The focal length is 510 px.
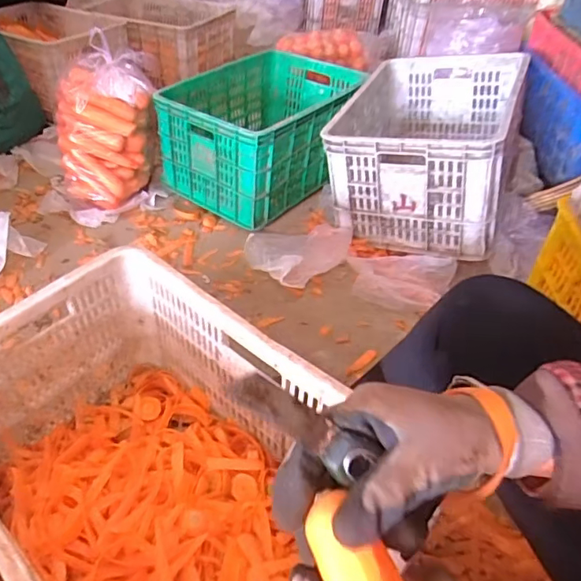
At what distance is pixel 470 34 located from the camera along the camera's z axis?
142.1cm

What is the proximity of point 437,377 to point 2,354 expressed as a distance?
53.5cm

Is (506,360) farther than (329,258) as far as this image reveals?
No

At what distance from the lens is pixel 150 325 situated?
0.84m

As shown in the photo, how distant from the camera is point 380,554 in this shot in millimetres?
290

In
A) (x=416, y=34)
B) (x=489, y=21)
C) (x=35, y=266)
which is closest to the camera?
(x=35, y=266)

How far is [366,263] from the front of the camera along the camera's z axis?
1.09 meters

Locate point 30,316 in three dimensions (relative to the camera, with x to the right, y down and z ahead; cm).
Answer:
(-34.8, 3.3, 64.9)

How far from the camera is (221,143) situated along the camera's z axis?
3.647ft

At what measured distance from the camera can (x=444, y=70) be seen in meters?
1.35

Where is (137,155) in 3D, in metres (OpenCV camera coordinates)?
(-0.378, -0.333, 1.192)

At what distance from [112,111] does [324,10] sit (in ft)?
4.86

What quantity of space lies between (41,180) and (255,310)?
750 millimetres

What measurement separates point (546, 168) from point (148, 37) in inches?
50.65

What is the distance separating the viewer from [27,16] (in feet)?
5.55

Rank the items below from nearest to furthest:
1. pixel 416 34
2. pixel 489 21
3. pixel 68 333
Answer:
pixel 68 333
pixel 489 21
pixel 416 34

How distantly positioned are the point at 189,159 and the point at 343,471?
102.5cm

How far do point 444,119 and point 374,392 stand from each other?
4.194ft

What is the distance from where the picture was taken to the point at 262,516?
0.67 metres

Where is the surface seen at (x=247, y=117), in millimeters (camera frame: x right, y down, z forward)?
(-134, -528, 1503)

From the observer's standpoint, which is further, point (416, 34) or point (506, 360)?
point (416, 34)

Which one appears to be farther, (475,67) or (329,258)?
(475,67)

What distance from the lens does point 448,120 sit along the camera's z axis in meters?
1.43
